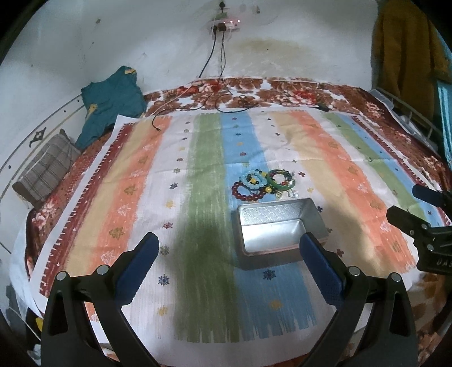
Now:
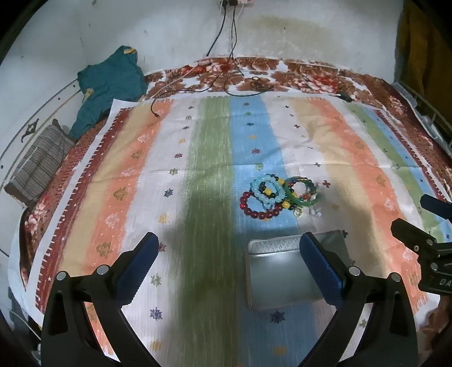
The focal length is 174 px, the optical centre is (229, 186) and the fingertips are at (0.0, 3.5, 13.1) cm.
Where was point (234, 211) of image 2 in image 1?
[227, 196]
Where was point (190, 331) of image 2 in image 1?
[194, 289]
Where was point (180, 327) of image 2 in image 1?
[185, 288]
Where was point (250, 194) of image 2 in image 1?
[239, 184]
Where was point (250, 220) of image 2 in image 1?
[240, 203]
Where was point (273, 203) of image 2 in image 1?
[258, 188]
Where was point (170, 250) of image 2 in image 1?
[176, 227]
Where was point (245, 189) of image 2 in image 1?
[235, 180]
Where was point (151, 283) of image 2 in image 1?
[160, 254]
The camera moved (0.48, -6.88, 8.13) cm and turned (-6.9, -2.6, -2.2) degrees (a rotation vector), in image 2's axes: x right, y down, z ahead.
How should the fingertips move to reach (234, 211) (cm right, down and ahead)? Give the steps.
Match in image 1: (227, 196)
Lens distortion: small
Corrected for the turn = (227, 196) rotated by (6.9, 2.6, 2.2) degrees = (235, 175)
Disparity in y = 175 - 211 = -36 px
Pixels from centre = 175 - 186 = -11 px
Depth = (focal length * move down - pixels from centre * move ahead) / disparity = (174 * (-6.88) - (-11) * 8.13) / (-36) = (-1197.12 - (-89.43)) / (-36) = -1107.69 / (-36) = 30.8 cm
Right of the camera = (x - centre x) * depth / focal length = (234 - 229) * 30.8 / 174 = 0.9 cm
Down from the camera = (y - centre y) * depth / focal length = (211 - 186) * 30.8 / 174 = 4.4 cm
Offset = (right, down, depth) - fingertips = (0.9, 4.4, 30.8) - (0.0, 3.5, 13.1) = (0.9, 0.9, 17.7) cm
Between the fingers? no
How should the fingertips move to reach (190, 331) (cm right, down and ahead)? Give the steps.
Match in image 1: (194, 289)
Lens distortion: too large to triangulate
Depth by eye ~ 17.8 cm
Right of the camera ~ -5.5 cm
Down from the camera ~ 20.6 cm
Offset = (right, down, depth) - fingertips = (-5.5, 20.6, 17.8) - (0.0, 3.5, 13.1) = (-5.5, 17.1, 4.7) cm
Between the fingers? no
